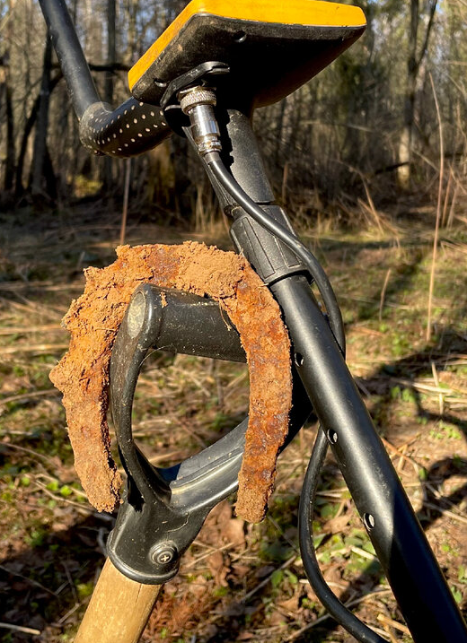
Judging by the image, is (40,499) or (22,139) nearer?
(40,499)

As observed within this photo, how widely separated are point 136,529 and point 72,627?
118 cm

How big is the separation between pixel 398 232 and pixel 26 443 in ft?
10.3

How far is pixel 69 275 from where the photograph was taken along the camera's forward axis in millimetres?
4152

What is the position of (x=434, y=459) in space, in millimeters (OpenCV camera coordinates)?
(615, 420, 2330)

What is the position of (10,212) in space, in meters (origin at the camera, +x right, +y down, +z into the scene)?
(-2.13, -1.04, 6.79)

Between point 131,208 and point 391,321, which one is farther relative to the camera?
point 131,208

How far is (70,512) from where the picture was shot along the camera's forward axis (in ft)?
7.36

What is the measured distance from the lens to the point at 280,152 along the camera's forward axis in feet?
17.9

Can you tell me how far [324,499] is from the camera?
7.38ft

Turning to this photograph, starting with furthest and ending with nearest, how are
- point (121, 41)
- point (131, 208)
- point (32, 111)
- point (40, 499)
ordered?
1. point (121, 41)
2. point (32, 111)
3. point (131, 208)
4. point (40, 499)

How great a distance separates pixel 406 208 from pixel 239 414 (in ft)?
12.2

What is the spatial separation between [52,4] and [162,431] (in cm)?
181

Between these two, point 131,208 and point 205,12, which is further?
point 131,208

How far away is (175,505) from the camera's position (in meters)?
0.84

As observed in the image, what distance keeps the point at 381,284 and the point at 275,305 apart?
10.3 feet

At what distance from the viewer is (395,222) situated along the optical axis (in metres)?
5.27

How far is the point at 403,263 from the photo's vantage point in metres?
4.11

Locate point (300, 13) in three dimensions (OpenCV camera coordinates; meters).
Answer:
(0.07, -0.33, 0.76)

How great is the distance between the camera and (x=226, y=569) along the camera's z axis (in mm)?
2039

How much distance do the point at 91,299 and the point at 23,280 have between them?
3.40 meters

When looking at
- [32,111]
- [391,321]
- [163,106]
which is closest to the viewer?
[163,106]

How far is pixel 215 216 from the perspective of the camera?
205 inches
